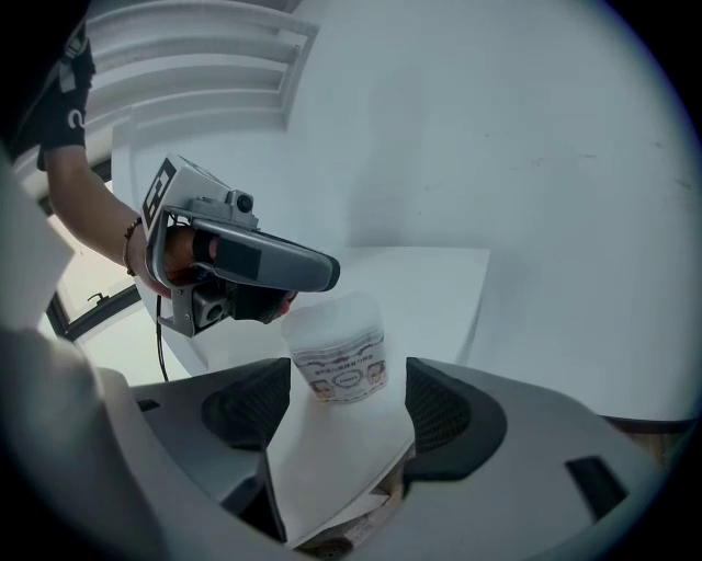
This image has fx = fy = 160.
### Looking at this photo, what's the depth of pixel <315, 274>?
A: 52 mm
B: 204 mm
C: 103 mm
C: 103 mm

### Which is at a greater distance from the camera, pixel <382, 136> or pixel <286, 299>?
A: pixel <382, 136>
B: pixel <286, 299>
A: pixel <382, 136>

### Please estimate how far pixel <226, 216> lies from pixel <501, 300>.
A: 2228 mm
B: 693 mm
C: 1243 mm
B: 693 mm

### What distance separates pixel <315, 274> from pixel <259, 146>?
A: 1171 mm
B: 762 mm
A: 1171 mm

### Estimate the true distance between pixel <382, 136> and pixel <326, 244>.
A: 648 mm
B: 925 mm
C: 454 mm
A: 648 mm

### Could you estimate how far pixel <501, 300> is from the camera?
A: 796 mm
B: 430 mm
B: 430 mm

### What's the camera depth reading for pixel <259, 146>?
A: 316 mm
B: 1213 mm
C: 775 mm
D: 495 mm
C: 775 mm

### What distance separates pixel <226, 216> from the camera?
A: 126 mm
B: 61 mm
A: 126 mm

